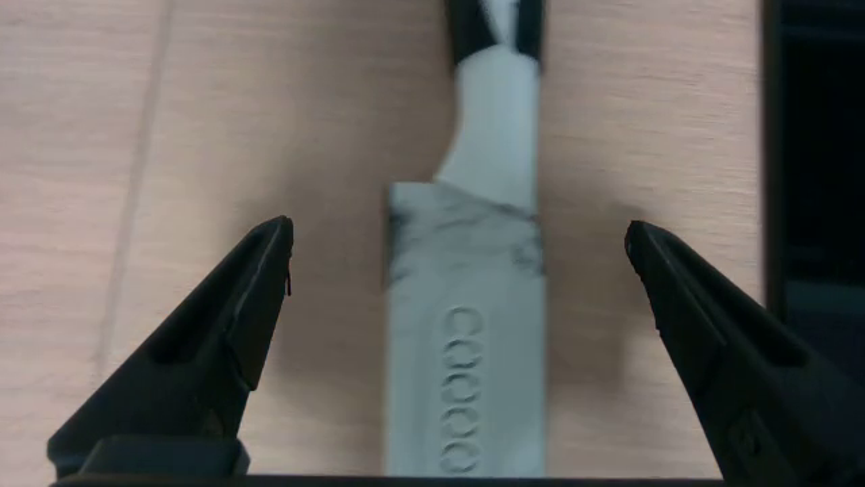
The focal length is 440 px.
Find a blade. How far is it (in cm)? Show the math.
Location: (466, 271)
Edges: (389, 329), (543, 331)
Apparent span = √((543 - 389)² + (331 - 329)²) = 154 px
Real span ≈ 4.2 cm
Depth = focal length × real span / apparent span = 440 × 4.2 / 154 = 12.0 cm
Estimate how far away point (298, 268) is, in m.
0.136
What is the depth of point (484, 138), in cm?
12.6
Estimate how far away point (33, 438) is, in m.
0.129
